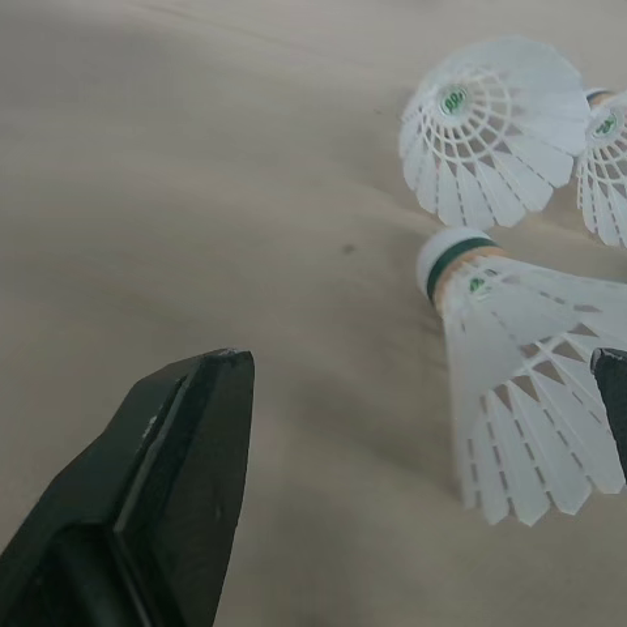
(1) Jaw opening for the white shuttlecock at (497, 118)?
Solution: 7.3 centimeters.
